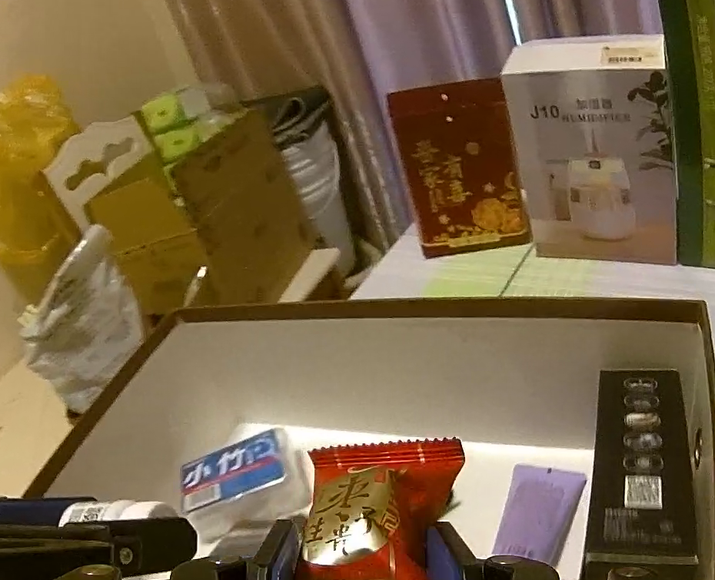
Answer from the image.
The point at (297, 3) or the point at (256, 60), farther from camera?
the point at (256, 60)
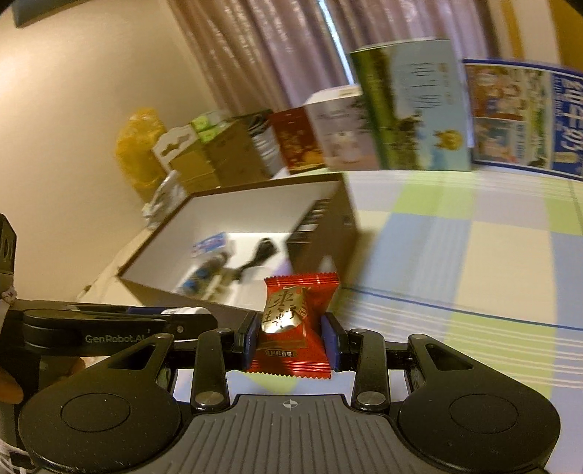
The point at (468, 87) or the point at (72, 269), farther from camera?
the point at (72, 269)
